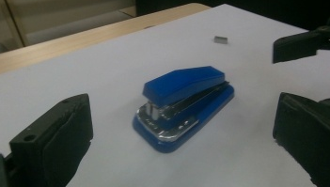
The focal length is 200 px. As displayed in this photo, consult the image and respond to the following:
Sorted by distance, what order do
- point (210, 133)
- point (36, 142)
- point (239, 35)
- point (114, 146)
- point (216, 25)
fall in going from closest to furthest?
point (36, 142), point (114, 146), point (210, 133), point (239, 35), point (216, 25)

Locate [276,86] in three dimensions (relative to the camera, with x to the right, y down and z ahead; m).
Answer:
(0.157, -0.009, 0.291)

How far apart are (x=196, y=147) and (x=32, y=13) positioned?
140.1cm

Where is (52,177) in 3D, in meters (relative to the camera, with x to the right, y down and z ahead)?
(-0.036, 0.027, 0.065)

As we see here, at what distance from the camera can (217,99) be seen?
245mm

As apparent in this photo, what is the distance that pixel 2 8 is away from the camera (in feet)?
3.532

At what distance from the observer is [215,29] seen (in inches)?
16.77

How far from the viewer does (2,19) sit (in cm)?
109.4

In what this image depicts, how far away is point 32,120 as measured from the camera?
0.211 m

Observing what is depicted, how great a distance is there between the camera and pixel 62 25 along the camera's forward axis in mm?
1369

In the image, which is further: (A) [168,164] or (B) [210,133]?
(B) [210,133]

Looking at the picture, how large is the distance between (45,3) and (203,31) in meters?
1.227

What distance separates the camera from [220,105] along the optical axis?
242mm

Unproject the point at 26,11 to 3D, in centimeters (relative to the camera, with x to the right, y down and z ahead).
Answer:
(-81.5, -48.2, 117.1)

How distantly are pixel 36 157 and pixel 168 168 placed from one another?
0.142 metres

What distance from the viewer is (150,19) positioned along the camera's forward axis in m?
0.501

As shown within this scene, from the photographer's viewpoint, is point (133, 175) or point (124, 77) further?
point (124, 77)

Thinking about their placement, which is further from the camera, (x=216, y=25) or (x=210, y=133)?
(x=216, y=25)

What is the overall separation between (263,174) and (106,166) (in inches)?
5.59

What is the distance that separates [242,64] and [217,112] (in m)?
0.131

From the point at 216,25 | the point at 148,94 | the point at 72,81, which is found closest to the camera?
the point at 148,94

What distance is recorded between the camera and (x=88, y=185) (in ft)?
0.548

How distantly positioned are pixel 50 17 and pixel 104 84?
51.26 inches
